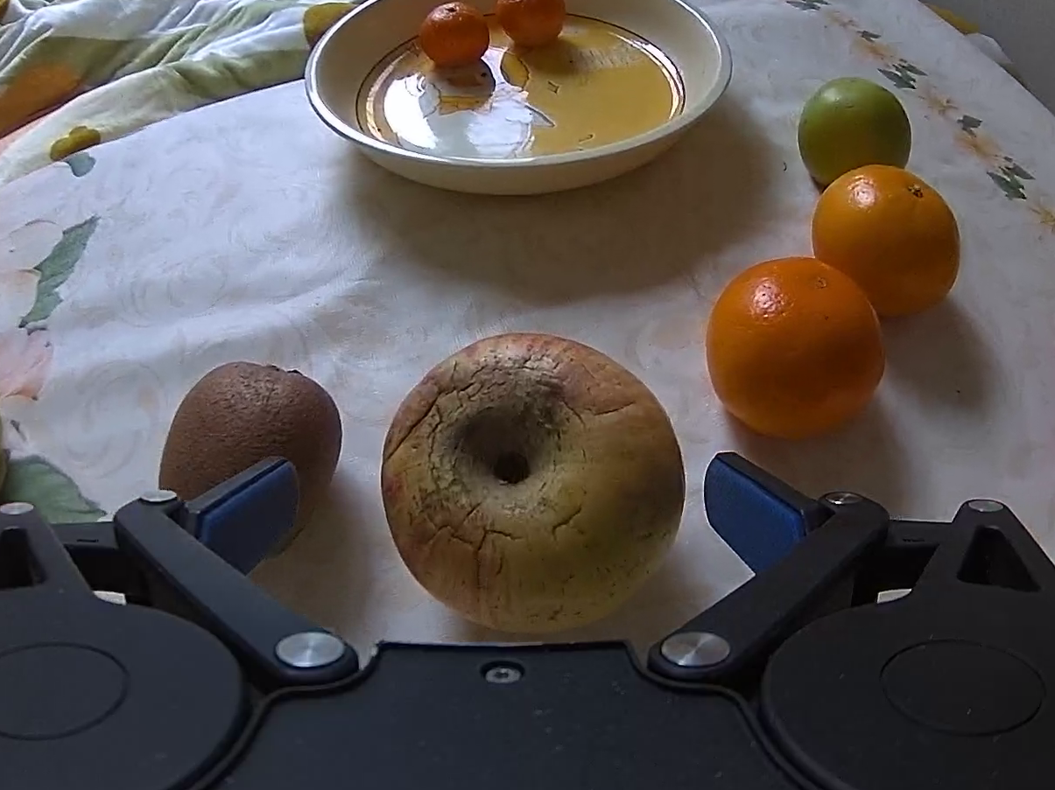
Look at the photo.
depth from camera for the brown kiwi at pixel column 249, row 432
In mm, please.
Around 162 mm
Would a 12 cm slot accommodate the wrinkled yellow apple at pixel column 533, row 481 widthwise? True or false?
True
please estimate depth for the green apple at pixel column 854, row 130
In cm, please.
Around 23.4 cm
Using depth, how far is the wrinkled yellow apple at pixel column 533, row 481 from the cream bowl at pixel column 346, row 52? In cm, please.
Around 26.1 cm
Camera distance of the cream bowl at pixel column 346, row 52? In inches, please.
Around 12.1 in
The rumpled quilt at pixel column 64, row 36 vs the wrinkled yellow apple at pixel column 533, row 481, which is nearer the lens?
The wrinkled yellow apple
